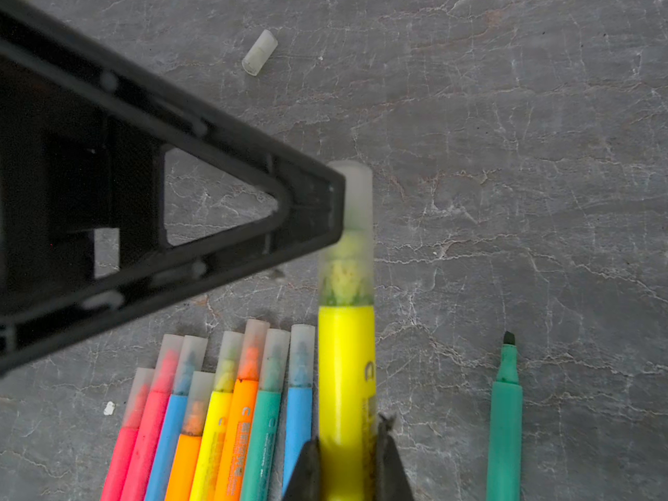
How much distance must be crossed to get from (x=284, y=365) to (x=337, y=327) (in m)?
0.149

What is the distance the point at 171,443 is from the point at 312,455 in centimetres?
17.8

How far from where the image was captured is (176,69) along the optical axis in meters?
0.358

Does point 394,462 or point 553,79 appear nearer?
point 394,462

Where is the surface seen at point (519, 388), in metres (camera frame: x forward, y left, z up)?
(0.179, -0.096, -0.067)

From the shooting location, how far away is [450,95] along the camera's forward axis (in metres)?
0.265

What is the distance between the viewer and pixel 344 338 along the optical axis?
8.7 cm

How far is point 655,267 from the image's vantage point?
19.2 centimetres

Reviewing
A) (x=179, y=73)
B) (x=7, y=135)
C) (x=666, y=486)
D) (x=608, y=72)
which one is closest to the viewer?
(x=7, y=135)

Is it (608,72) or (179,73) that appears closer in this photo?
(608,72)

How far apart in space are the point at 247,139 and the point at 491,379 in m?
0.184

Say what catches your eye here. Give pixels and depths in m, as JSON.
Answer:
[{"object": "green pen", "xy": [503, 448], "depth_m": 0.172}, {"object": "yellow pen", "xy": [347, 372], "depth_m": 0.086}]

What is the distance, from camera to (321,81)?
0.303 meters

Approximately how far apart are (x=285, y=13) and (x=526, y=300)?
0.318 metres

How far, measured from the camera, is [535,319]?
199 mm

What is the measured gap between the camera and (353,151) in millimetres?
270

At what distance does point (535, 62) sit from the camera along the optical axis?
0.255 metres

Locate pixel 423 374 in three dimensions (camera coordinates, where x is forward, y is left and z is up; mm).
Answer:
(205, -53, -68)
